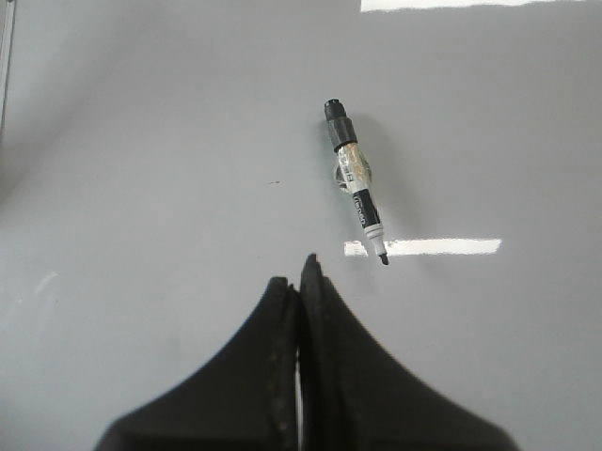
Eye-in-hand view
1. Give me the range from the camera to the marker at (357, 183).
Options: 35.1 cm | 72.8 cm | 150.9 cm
35.1 cm
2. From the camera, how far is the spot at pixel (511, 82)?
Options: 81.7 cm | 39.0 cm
39.0 cm
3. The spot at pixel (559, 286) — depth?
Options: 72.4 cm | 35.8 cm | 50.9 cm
35.8 cm
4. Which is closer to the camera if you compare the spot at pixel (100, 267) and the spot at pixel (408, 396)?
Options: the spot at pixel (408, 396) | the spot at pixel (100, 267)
the spot at pixel (408, 396)
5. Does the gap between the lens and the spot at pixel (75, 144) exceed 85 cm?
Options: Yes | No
No
